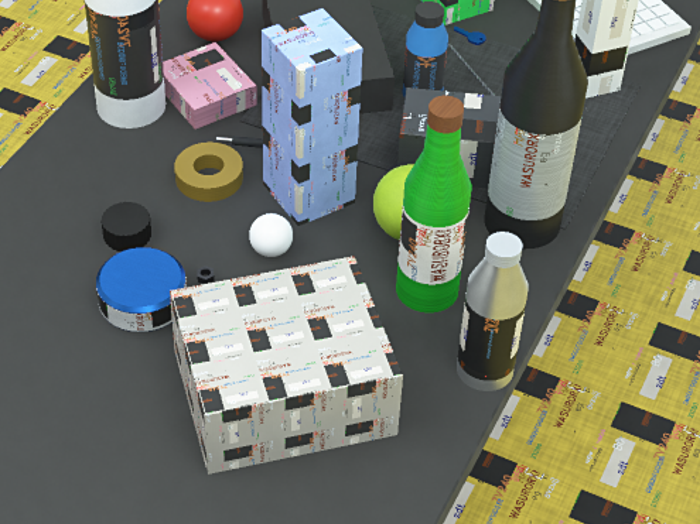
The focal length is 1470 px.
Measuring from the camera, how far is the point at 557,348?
7.383 ft

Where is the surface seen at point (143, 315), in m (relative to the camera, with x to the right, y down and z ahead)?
(-0.191, 0.050, 1.353)

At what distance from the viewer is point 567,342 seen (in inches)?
88.93

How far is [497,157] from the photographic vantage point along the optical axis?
141.2cm

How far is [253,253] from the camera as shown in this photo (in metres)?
1.451

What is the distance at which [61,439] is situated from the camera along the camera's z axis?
1285 mm

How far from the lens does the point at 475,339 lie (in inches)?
51.07

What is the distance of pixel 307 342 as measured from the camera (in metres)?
1.263

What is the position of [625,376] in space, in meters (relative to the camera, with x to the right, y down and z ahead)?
(0.409, 0.170, 2.217)

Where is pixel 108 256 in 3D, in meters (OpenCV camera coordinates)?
(-0.239, -0.005, 1.441)

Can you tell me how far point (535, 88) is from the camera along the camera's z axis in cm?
132.7

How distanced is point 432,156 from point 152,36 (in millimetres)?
382

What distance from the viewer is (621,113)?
5.288 ft

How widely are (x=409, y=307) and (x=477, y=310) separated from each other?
14.6cm
